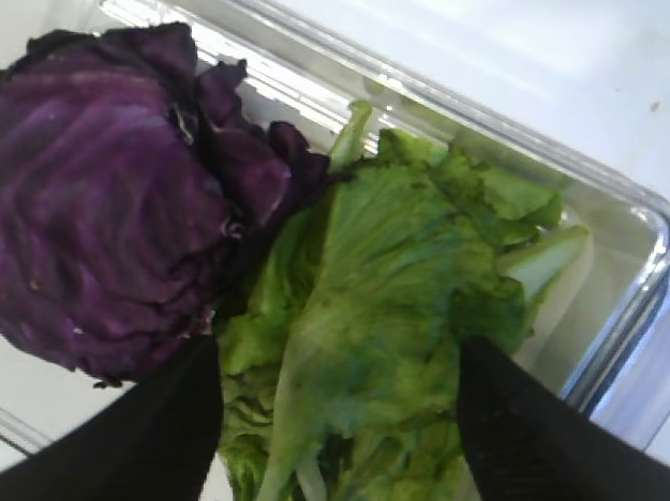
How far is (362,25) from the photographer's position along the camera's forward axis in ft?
0.540

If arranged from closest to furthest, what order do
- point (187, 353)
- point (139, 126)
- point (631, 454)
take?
point (631, 454), point (187, 353), point (139, 126)

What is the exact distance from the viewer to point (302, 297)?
0.158 m

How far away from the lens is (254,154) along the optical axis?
14.3 cm

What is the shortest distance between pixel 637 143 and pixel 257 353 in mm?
130

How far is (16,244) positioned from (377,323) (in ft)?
0.329

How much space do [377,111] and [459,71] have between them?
28mm

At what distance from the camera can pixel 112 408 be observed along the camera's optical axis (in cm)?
8.7

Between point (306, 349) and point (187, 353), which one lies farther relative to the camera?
point (306, 349)

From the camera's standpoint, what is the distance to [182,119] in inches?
5.55

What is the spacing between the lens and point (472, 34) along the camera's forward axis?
0.160 m

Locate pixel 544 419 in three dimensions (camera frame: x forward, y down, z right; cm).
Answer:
(8.3, 2.6, 3.3)

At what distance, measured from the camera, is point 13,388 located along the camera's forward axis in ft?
0.671

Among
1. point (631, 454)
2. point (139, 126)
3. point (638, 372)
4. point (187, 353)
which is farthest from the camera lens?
point (638, 372)

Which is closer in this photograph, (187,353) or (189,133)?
(187,353)

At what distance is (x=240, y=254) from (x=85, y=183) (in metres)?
0.044

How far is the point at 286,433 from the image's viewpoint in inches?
5.78

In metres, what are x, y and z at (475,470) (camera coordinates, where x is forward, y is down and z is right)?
(0.108, 0.045, 0.029)

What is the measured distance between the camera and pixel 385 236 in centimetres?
14.7

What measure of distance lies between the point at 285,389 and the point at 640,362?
0.368ft

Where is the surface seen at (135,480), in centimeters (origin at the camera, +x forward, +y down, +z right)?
(7.6, 3.2, -2.8)

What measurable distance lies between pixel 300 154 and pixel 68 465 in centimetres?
9.5
